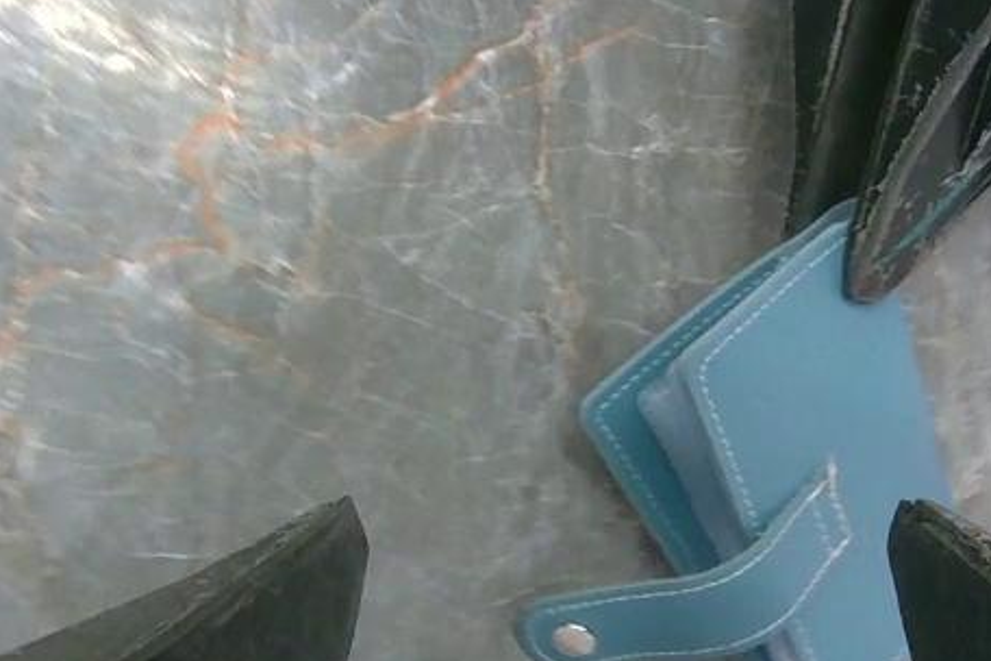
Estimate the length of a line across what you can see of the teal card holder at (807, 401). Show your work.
Physical size ~ 10.0 cm
Opposite edges: (708, 656), (830, 210)
Size in pixels = sqrt((830 - 708)**2 + (656 - 210)**2) = 462 px
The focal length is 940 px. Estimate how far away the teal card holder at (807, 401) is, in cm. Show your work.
Depth = focal length * physical size / size in pixels = 940 * 10.0 / 462 = 20.3 cm
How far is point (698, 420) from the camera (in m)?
0.184
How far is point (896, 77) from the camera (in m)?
0.191
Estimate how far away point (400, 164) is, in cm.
19.0
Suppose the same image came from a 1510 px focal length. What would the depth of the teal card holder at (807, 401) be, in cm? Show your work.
Depth = focal length * physical size / size in pixels = 1510 * 10.0 / 462 = 32.7 cm
